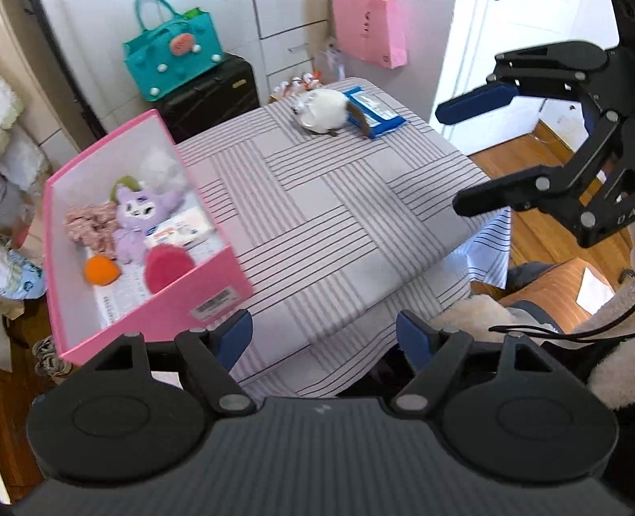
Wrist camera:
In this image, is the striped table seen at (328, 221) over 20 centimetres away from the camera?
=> yep
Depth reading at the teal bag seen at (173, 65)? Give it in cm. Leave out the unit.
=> 70.7
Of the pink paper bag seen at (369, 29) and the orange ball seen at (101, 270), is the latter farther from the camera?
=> nope
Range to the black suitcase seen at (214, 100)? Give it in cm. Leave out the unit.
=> 85.2
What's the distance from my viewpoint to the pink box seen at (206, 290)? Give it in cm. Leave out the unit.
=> 26.0
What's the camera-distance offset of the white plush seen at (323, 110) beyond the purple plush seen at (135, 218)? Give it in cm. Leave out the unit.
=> 6.6
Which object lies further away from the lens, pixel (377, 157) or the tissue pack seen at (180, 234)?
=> pixel (377, 157)
